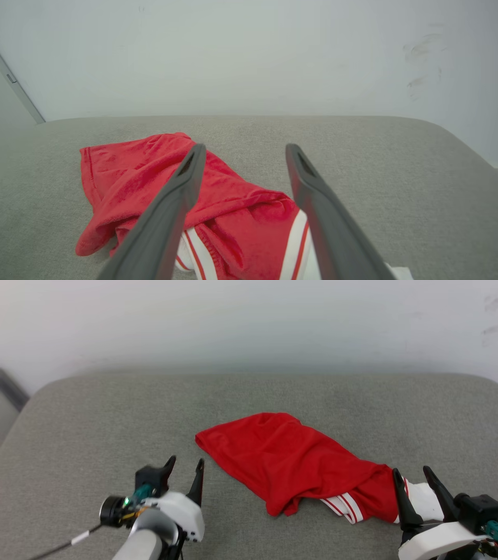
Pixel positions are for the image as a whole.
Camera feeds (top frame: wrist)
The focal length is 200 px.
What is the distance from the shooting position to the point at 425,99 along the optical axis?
577 millimetres

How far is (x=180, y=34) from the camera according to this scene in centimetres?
56.4

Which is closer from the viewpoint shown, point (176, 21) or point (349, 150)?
point (349, 150)

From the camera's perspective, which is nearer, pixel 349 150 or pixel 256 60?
pixel 349 150

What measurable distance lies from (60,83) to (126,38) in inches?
14.70

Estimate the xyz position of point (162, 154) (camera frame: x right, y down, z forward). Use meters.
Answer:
(-0.137, 0.022, 0.316)

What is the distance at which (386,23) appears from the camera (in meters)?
0.491

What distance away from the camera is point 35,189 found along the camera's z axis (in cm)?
30.6

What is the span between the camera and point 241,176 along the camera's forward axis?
30.3cm

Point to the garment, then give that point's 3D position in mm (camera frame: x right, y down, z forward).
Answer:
(154, 177), at (-117, 46, 242)

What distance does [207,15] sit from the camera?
0.532 metres

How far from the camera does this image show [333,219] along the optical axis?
0.069 meters

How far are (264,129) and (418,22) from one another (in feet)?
1.557

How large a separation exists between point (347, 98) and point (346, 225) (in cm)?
62.0

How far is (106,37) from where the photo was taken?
1.953ft

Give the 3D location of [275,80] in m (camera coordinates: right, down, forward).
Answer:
(0.079, -0.180, 0.605)

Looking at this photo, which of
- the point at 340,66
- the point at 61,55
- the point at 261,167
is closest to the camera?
the point at 261,167

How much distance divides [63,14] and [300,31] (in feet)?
2.382
